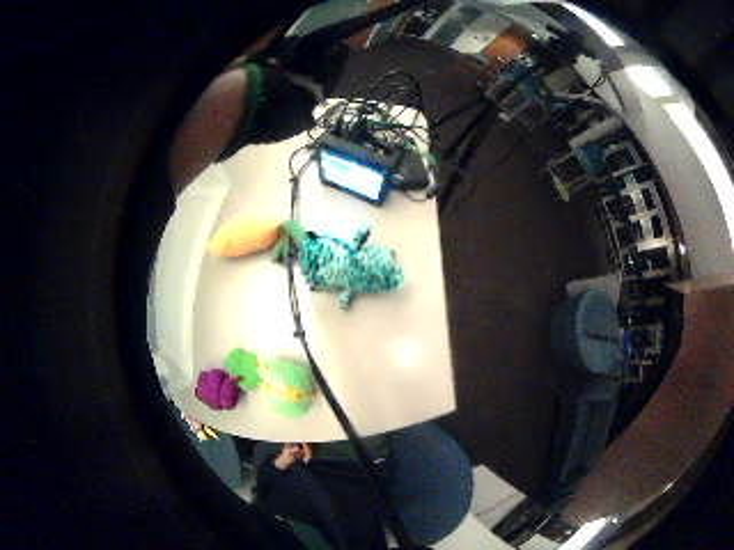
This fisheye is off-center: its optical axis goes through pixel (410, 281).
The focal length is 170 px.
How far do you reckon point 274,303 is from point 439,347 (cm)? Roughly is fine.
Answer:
30
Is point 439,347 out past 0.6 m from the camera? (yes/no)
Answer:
No
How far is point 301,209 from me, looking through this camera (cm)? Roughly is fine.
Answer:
26
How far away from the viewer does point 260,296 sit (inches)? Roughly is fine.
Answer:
9
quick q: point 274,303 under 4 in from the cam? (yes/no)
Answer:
No
